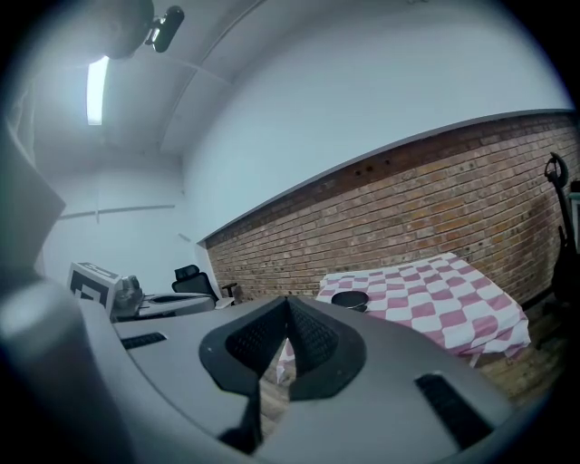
Q: Which of the case at x=350, y=299 or pixel x=178, y=206 is the shorter distance from the camera?
A: the case at x=350, y=299
Q: Which of pixel x=410, y=169 or pixel x=227, y=227 is the shorter distance from the camera?
A: pixel x=410, y=169
Q: Which of pixel x=368, y=126 or pixel x=279, y=106 is the shorter distance from the camera?
A: pixel x=368, y=126
Q: Which of pixel x=314, y=216 or pixel x=355, y=146 is the shorter distance from the camera?
A: pixel x=355, y=146
Q: Quick check: how far is pixel x=178, y=206 from the case at x=350, y=299?
A: around 106.2 inches
